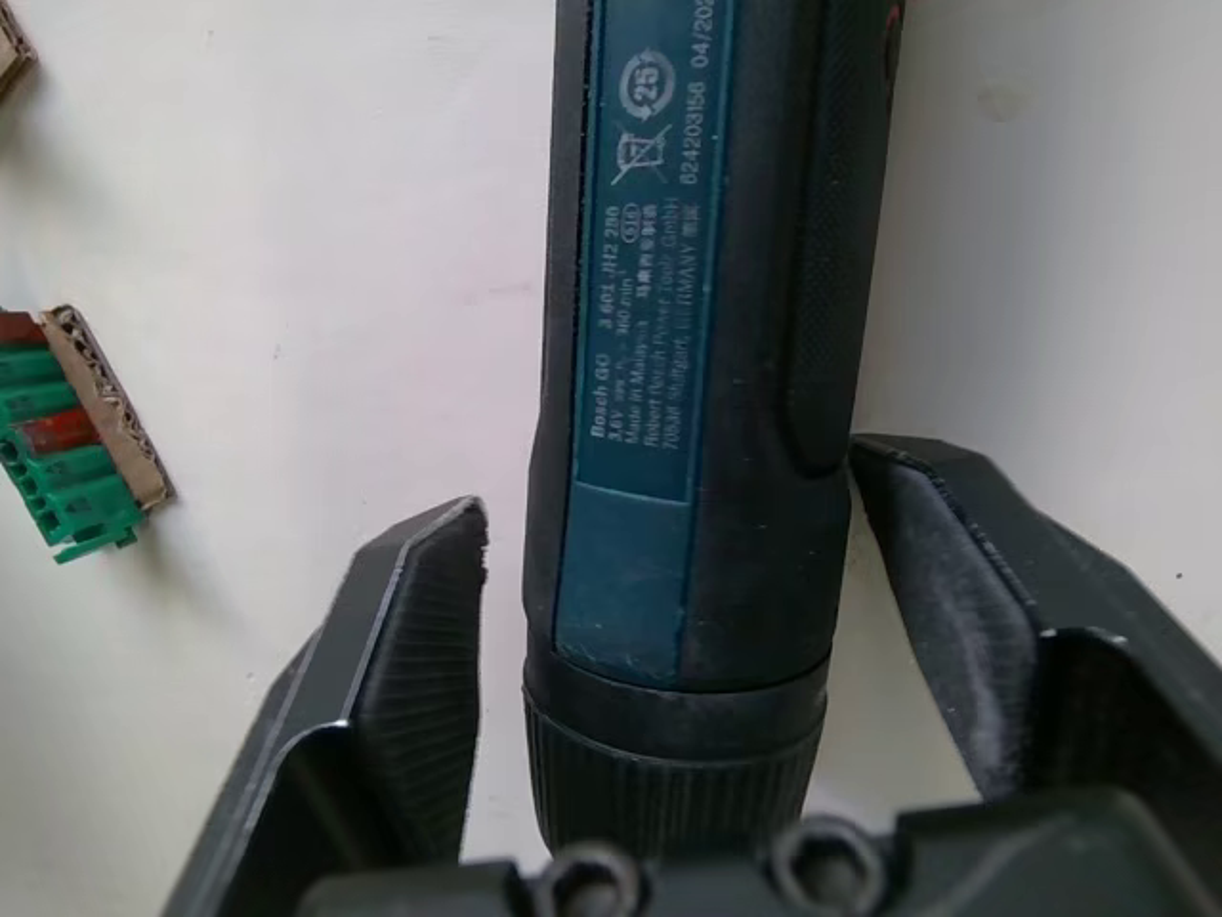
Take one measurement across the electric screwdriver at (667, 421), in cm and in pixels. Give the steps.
Actual size: about 3.3 cm
Edge pixels: (541, 414), (846, 432)
Size in pixels = sqrt((846 - 541)^2 + (432 - 414)^2) = 306 px
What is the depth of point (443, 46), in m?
0.10
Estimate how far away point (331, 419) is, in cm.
11.5
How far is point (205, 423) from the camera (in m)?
0.12
